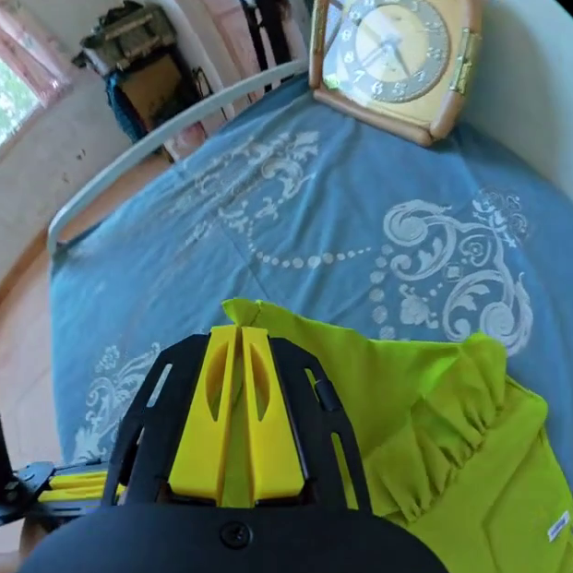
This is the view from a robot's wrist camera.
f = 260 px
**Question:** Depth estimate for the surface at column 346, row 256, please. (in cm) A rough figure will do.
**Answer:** around 44 centimeters

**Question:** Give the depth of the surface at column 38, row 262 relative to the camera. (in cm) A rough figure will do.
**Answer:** around 240 centimeters

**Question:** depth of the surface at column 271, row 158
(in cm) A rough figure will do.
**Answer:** around 64 centimeters

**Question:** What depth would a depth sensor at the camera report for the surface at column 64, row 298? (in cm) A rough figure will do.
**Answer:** around 61 centimeters

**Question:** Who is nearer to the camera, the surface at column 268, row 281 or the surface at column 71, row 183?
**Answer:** the surface at column 268, row 281

